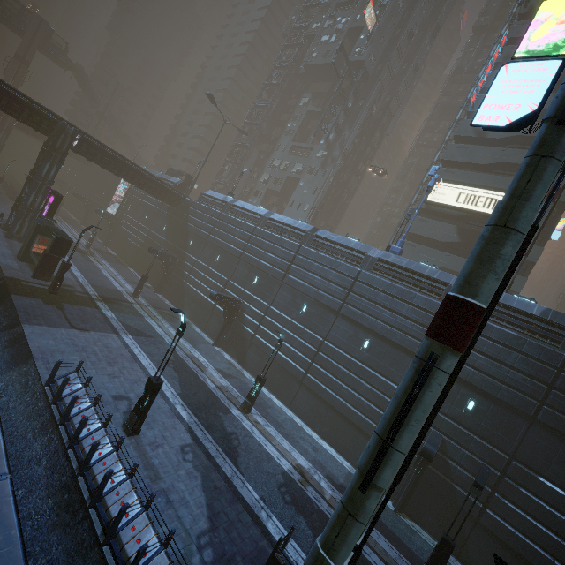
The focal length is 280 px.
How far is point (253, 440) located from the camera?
1558 cm

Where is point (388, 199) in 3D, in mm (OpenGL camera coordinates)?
(23700, 18390, -62938)

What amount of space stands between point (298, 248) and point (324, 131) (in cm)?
2957

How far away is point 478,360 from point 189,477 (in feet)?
52.3

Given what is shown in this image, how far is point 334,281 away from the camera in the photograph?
22.1 metres

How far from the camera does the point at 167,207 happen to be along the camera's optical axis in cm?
3806

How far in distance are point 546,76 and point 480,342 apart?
44.0ft

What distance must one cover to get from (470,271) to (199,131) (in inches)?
2881

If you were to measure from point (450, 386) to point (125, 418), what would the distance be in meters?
12.9

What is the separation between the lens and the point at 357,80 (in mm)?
41906

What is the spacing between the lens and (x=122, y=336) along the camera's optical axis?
1938 centimetres

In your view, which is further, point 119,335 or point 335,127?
point 335,127

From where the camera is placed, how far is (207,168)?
2702 inches

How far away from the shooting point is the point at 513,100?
7422mm

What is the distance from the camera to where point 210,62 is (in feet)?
236

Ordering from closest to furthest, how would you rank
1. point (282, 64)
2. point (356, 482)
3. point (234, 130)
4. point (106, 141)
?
1. point (356, 482)
2. point (282, 64)
3. point (234, 130)
4. point (106, 141)

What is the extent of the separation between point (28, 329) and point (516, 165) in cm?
4143

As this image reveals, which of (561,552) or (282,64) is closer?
(561,552)

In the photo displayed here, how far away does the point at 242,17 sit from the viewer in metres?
69.1

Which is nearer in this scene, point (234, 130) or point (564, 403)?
point (564, 403)

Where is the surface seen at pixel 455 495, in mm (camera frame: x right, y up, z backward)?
(9273, -11397, -15102)

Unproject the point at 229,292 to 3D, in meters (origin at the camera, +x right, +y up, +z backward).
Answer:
(-5.17, -1.00, -27.81)

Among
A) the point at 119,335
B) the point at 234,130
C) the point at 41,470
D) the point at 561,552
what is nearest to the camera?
the point at 41,470
